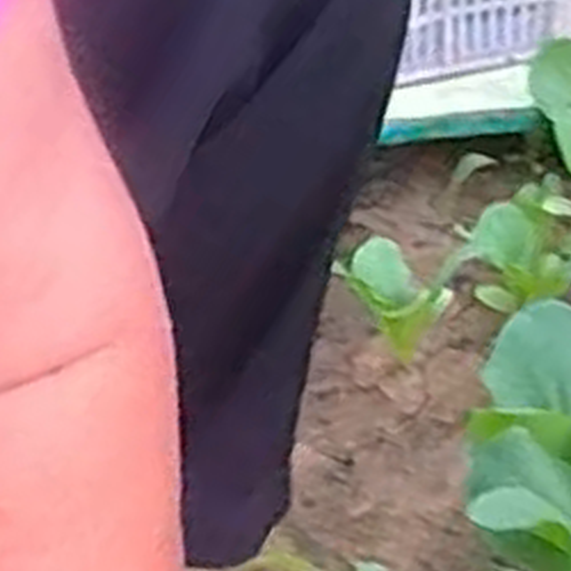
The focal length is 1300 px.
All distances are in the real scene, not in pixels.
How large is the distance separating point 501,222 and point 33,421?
1.878 ft

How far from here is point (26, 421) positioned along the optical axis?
0.845ft

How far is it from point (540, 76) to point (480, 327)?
0.643ft

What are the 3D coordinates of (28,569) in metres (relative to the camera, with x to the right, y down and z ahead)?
(-0.048, 0.053, 0.252)

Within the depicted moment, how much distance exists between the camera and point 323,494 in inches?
27.74

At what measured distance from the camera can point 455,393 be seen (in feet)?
2.494

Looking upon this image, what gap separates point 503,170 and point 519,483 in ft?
1.298

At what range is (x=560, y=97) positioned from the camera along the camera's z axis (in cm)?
87.3

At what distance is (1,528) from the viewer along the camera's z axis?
254 mm

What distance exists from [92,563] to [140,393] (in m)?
0.037

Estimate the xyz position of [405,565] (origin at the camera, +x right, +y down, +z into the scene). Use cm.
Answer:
(6.1, 14.2, 66.1)

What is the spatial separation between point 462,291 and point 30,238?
580 mm

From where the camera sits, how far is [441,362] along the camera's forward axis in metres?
0.782

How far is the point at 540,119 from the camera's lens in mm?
875

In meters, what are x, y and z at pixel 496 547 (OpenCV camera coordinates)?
(0.110, 0.136, 0.670)

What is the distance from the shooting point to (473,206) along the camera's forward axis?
905 millimetres

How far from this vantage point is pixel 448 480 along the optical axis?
0.708 metres

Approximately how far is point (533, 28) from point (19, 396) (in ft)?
2.641
